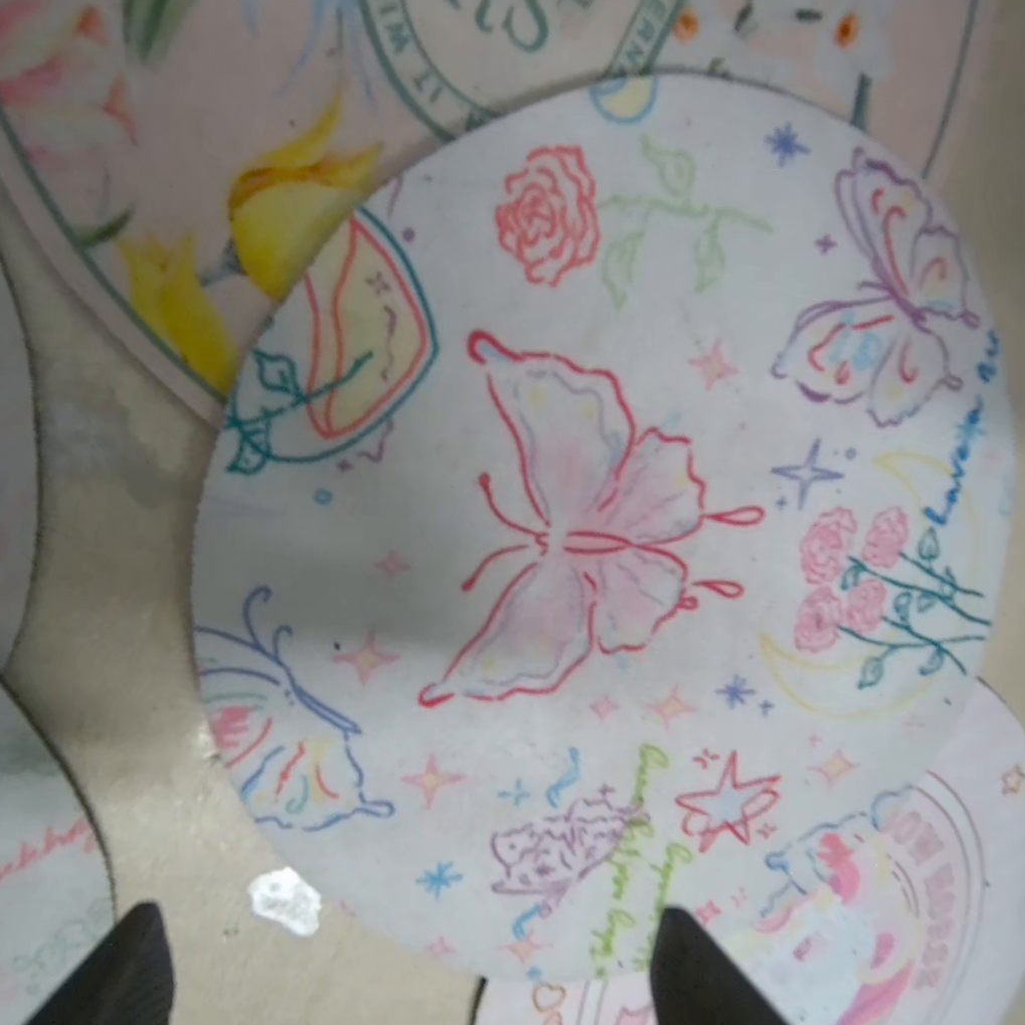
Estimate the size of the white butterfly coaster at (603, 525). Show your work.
Actual size ≈ 17.4 cm
Edges: (511, 976), (697, 78)
Size in pixels = sqrt((697 - 511)^2 + (976 - 78)^2) = 917 px
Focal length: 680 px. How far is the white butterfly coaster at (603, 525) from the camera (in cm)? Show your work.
Distance = focal length * actual size / size in pixels = 680 * 17.4 / 917 = 12.9 cm
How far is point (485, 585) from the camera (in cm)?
13.0
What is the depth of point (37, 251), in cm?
9.8
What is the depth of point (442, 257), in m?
0.11
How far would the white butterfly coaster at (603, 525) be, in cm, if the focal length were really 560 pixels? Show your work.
Distance = focal length * actual size / size in pixels = 560 * 17.4 / 917 = 10.6 cm
